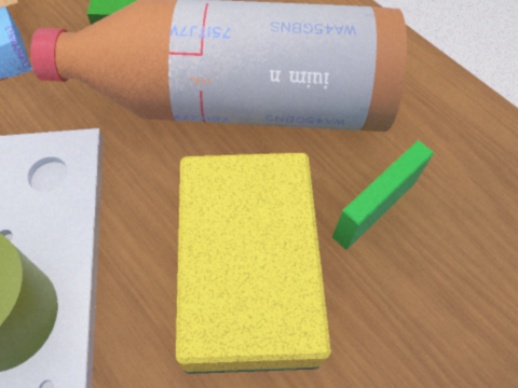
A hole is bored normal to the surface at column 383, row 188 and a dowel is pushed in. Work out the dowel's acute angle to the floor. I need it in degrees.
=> 90°
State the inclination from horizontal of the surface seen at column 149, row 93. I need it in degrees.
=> 71°
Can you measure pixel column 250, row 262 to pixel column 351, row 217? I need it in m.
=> 0.052 meters
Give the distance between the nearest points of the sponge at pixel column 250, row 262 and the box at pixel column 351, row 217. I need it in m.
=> 0.013 meters
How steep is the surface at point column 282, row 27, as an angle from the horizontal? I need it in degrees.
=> 6°
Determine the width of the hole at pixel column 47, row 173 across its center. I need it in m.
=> 0.022 meters
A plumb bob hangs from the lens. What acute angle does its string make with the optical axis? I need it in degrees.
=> 26°
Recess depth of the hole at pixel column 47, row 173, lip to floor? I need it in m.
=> 0.006 meters
